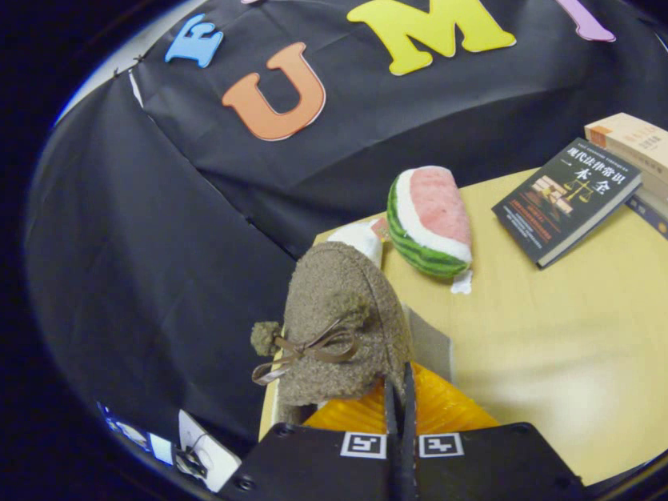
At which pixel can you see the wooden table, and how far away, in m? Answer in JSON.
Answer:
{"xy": [610, 345], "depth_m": 0.166}

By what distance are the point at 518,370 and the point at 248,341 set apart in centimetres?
89.9

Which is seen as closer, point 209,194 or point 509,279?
point 509,279

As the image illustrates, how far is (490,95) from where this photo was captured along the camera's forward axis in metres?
0.461

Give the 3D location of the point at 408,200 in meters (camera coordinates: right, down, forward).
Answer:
(0.133, -0.106, 0.452)

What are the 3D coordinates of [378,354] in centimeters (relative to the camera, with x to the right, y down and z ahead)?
(2.0, 6.2, 12.4)

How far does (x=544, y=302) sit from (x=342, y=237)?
1.363 feet

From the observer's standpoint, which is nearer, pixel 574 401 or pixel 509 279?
pixel 574 401

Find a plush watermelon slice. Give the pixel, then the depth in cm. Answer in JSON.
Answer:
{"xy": [430, 220], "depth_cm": 41.4}

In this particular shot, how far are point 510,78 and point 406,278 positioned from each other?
66.3cm

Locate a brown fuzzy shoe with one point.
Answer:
(342, 320)

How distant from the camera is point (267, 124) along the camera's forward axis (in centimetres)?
69.6

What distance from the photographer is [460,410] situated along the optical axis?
7.6cm

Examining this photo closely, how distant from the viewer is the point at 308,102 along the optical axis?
62.1 centimetres

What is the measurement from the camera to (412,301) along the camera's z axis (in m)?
0.483

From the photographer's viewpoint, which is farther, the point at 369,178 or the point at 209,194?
the point at 209,194

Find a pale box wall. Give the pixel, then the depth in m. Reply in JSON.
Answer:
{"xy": [434, 345], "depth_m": 0.311}

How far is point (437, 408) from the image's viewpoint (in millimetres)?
82

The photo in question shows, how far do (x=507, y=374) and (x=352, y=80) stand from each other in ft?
2.659

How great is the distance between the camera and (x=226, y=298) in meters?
0.877

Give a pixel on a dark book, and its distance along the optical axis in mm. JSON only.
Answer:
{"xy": [566, 201], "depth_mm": 298}

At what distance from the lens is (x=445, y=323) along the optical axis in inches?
15.76
